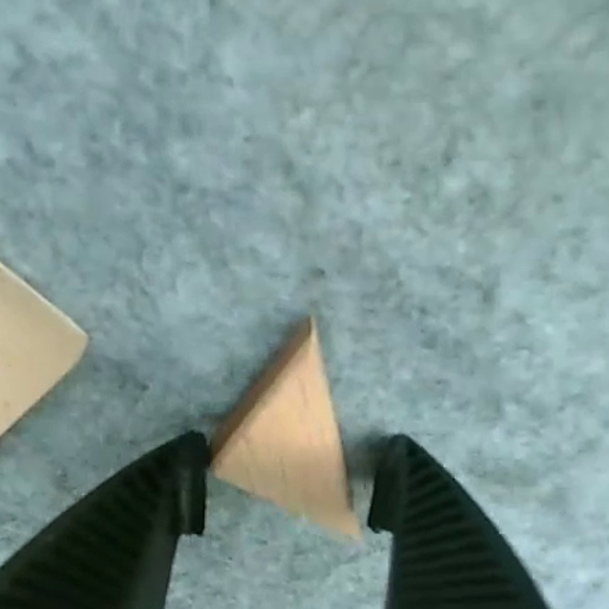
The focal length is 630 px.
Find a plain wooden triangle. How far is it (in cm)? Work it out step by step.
Position in the image: (291, 434)
Edges: (211, 456), (338, 426)
Size in pixels = √((338 − 211)² + (456 − 426)²) = 130 px
Actual size ≈ 2.4 cm
Distance = focal length × actual size ÷ size in pixels = 630 × 2.4 ÷ 130 = 11.6 cm
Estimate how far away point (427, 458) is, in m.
0.110
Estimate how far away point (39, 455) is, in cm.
12.7
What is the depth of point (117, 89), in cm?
8.9
